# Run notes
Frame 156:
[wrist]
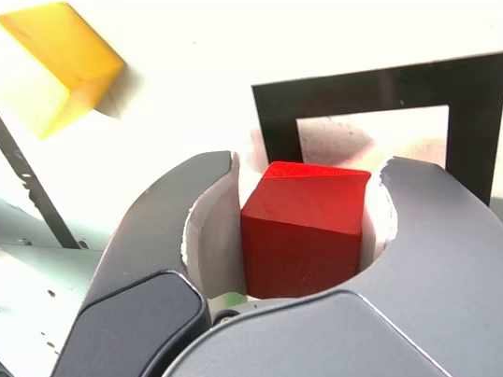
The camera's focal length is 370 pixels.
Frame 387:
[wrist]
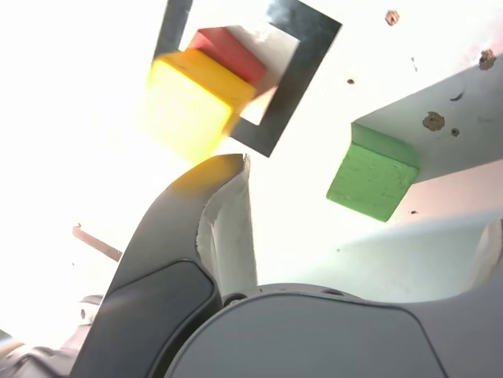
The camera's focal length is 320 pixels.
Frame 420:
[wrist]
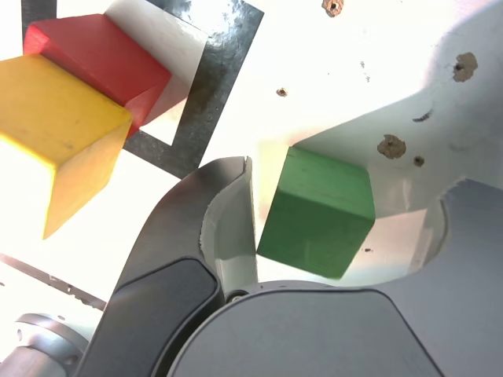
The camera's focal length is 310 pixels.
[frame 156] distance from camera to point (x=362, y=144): 0.165 meters
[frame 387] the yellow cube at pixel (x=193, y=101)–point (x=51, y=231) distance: 0.287 meters
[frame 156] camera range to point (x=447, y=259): 0.069 meters
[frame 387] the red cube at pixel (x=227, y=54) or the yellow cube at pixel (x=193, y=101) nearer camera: the yellow cube
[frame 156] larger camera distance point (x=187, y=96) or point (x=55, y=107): point (x=187, y=96)
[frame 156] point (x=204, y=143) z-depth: 0.191 meters
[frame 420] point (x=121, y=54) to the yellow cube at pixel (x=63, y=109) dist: 0.045 meters
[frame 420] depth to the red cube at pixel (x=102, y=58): 0.118 meters
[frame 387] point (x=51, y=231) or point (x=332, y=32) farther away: point (x=51, y=231)
